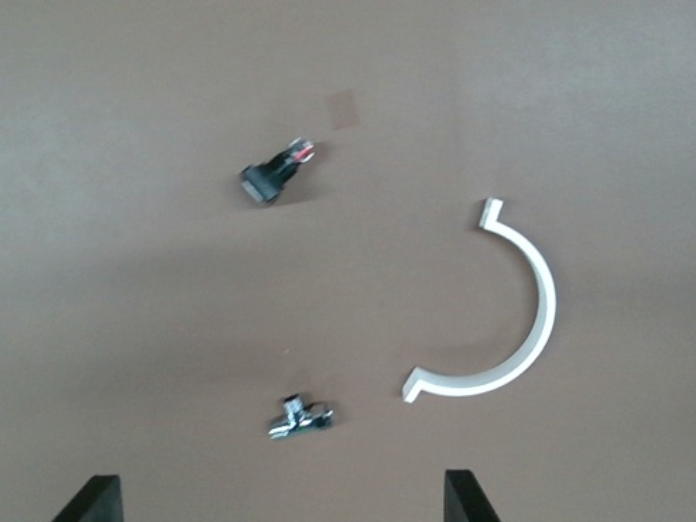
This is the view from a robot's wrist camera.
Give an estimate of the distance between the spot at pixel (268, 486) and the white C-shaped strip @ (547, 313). 31.1 cm
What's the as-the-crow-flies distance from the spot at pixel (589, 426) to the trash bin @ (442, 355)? I can't tell, because I don't see any trash bin.
